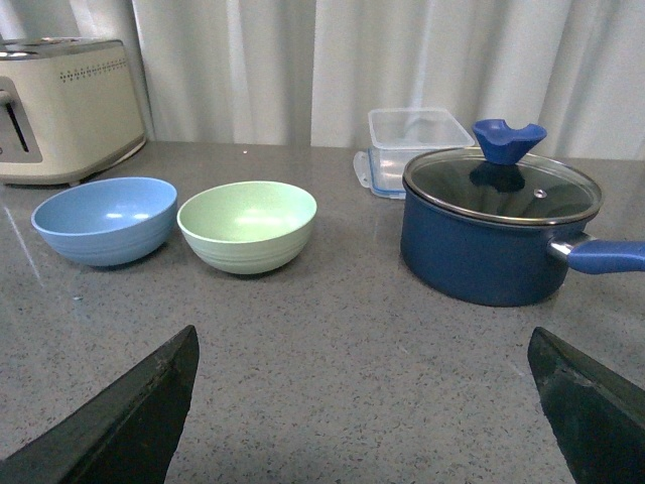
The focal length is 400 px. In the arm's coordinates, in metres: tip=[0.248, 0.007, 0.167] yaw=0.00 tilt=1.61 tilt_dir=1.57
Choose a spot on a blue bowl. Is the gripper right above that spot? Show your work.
Blue bowl: pixel (106, 222)
Where the gripper would land: below the picture
Offset right in the picture ≈ -0.259 m
Offset up in the picture ≈ 0.333 m
Picture right, in the arm's axes = (cos(yaw), sin(yaw)) = (cos(0.00), sin(0.00)) = (1.000, 0.000)
Picture up, in the arm's axes = (-sin(yaw), cos(yaw)) = (0.000, 1.000)
Move = offset right × picture right + offset up × picture up = -0.259 × (1.000, 0.000) + 0.333 × (0.000, 1.000) = (-0.259, 0.333) m
Target = tip + move = (0.248, 0.007) + (-0.259, 0.333) = (-0.011, 0.340) m
Length of the move = √((-0.259)² + 0.333²) = 0.422 m
Lined up (within 0.02 m)? 0.422 ≥ 0.02, so no
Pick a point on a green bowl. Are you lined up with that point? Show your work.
Green bowl: pixel (245, 227)
Where the gripper would land: below the picture
Offset right in the picture ≈ -0.099 m
Offset up in the picture ≈ 0.322 m
Picture right, in the arm's axes = (cos(yaw), sin(yaw)) = (cos(0.00), sin(0.00)) = (1.000, 0.000)
Picture up, in the arm's axes = (-sin(yaw), cos(yaw)) = (0.000, 1.000)
Move = offset right × picture right + offset up × picture up = -0.099 × (1.000, 0.000) + 0.322 × (0.000, 1.000) = (-0.099, 0.322) m
Target = tip + move = (0.248, 0.007) + (-0.099, 0.322) = (0.149, 0.329) m
Length of the move = √((-0.099)² + 0.322²) = 0.337 m
Lined up (within 0.02 m)? 0.337 ≥ 0.02, so no
